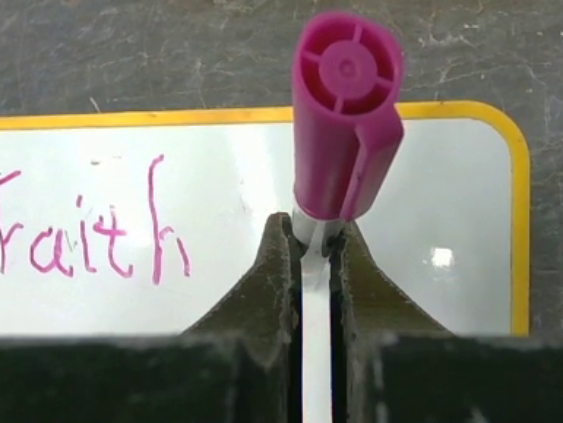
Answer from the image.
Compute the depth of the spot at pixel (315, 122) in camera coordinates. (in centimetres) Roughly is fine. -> Relative to the camera, the spot at pixel (315, 122) sits at a depth of 7 cm.
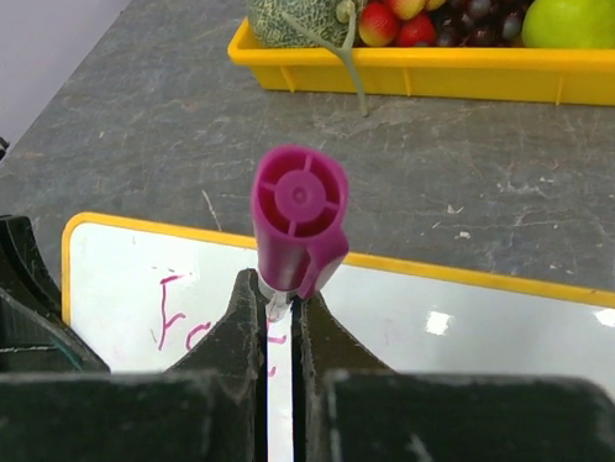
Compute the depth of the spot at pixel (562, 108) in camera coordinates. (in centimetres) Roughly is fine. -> Relative to the camera, the spot at pixel (562, 108) sits at a depth of 40 cm.
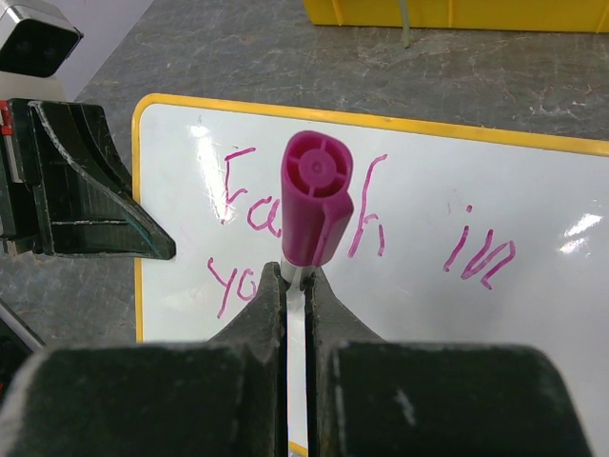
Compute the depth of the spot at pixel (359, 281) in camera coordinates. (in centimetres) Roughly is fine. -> Relative to the camera, the spot at pixel (359, 281) sits at a depth of 20 cm.
